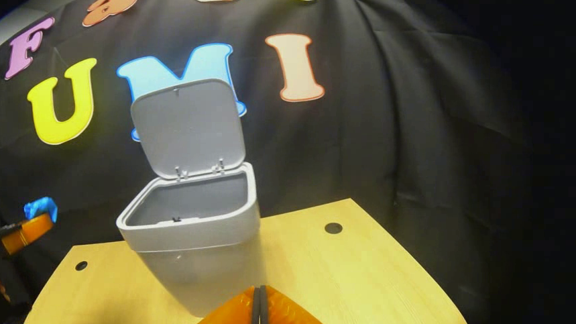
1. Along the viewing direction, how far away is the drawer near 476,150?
No drawer in view.
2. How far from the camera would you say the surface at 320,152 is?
73.7 cm.
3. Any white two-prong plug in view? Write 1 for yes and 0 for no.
0
